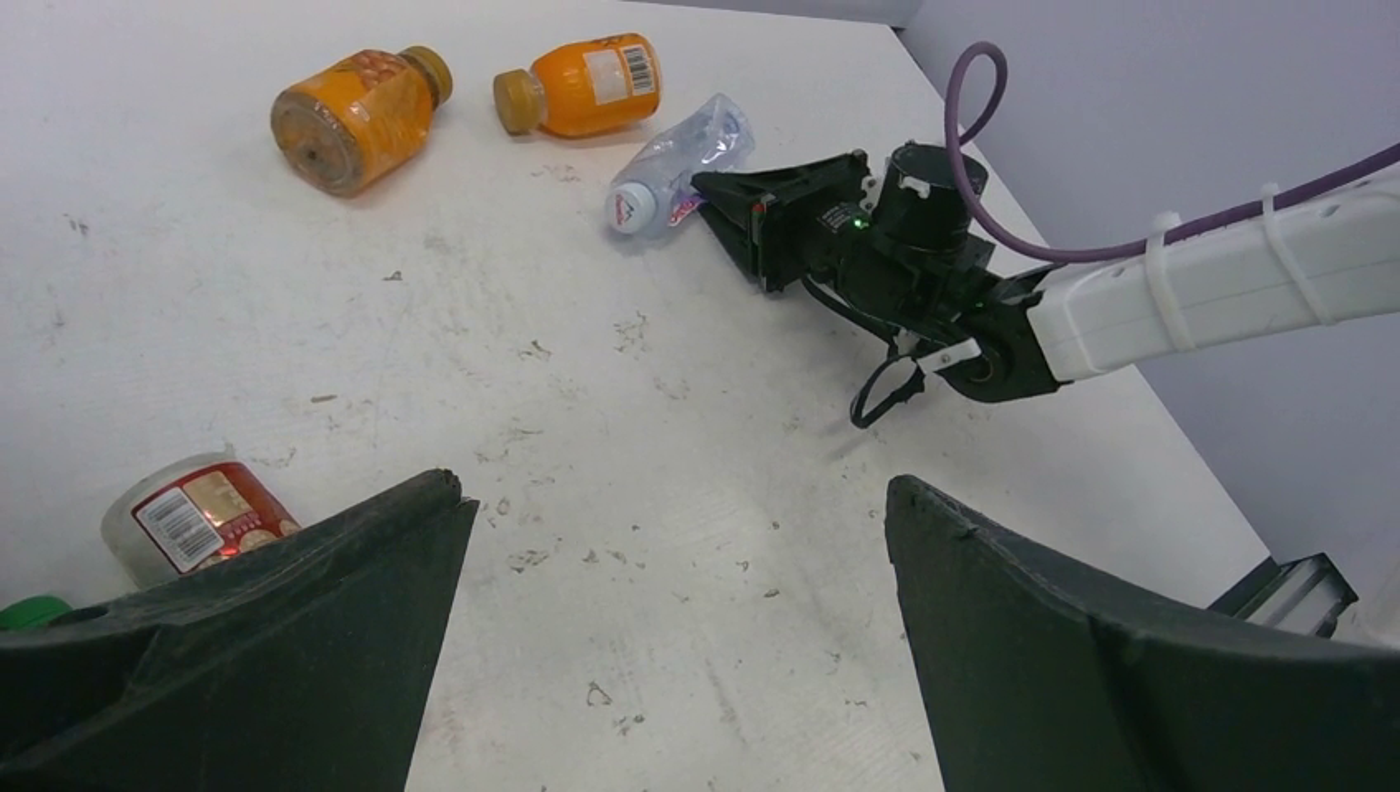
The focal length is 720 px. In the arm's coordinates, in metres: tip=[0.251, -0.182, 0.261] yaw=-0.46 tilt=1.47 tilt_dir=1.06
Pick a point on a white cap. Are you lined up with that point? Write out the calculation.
White cap: at (629, 210)
Where the gripper would land if lowered straight down: (479, 695)
Error right in the image ~ 0.043 m
Error up in the image ~ 0.317 m
Image right, in the arm's axes = (cos(yaw), sin(yaw)) = (cos(-0.46), sin(-0.46)) = (0.896, -0.444)
Image up, in the arm's axes = (-sin(yaw), cos(yaw)) = (0.444, 0.896)
Move = error right * image right + error up * image up = 0.043 * (0.896, -0.444) + 0.317 * (0.444, 0.896) = (0.179, 0.265) m
Target = tip + move = (0.251, -0.182) + (0.179, 0.265) = (0.430, 0.083) m
Length of the move = sqrt(0.179**2 + 0.265**2) = 0.320 m
Lined up (within 0.02 m)? 0.320 >= 0.02, so no
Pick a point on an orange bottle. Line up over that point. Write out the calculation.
Orange bottle: at (585, 91)
Where the gripper would land if lowered straight down: (479, 695)
Error right in the image ~ -0.004 m
Error up in the image ~ 0.394 m
Image right, in the arm's axes = (cos(yaw), sin(yaw)) = (cos(-0.46), sin(-0.46)) = (0.896, -0.444)
Image up, in the arm's axes = (-sin(yaw), cos(yaw)) = (0.444, 0.896)
Move = error right * image right + error up * image up = -0.004 * (0.896, -0.444) + 0.394 * (0.444, 0.896) = (0.171, 0.355) m
Target = tip + move = (0.251, -0.182) + (0.171, 0.355) = (0.422, 0.173) m
Length of the move = sqrt(0.171**2 + 0.355**2) = 0.394 m
Lined up to begin with (within 0.02 m)? 0.394 >= 0.02, so no
